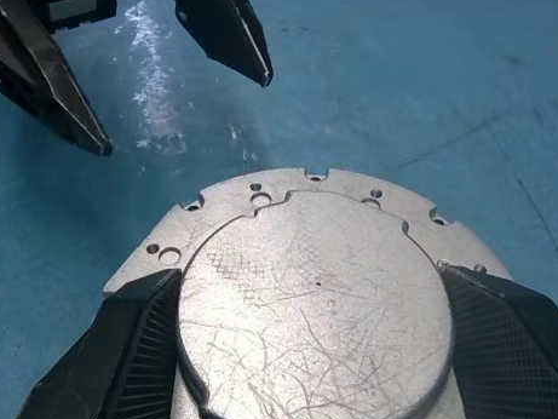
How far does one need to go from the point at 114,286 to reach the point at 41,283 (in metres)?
0.07

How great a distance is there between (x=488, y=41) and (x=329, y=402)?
0.23 meters

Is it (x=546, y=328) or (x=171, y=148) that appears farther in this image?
(x=171, y=148)

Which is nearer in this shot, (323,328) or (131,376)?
(131,376)

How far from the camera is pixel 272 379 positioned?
0.272ft

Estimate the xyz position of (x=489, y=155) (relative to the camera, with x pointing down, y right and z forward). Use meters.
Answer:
(-0.021, 0.084, 0.195)

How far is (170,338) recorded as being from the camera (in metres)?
0.09

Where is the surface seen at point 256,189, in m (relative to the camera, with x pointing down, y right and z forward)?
(-0.005, -0.006, 0.122)

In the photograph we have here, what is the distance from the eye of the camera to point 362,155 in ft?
0.65

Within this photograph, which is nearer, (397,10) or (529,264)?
(529,264)

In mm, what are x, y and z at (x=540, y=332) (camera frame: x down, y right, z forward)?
(18, 39, 72)

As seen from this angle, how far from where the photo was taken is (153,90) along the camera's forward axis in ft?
0.75

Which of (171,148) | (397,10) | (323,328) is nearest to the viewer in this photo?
(323,328)

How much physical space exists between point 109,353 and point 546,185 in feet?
0.57

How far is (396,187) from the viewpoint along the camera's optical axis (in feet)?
0.40

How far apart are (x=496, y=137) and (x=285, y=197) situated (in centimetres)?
12.7

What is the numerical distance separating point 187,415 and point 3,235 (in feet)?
0.40

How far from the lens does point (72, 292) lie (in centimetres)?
15.3

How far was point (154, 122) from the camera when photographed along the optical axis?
0.697 ft

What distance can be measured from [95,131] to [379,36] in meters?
0.18

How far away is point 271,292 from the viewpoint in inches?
3.77

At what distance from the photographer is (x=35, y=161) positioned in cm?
19.4

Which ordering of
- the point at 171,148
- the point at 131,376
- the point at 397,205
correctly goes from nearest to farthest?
the point at 131,376
the point at 397,205
the point at 171,148
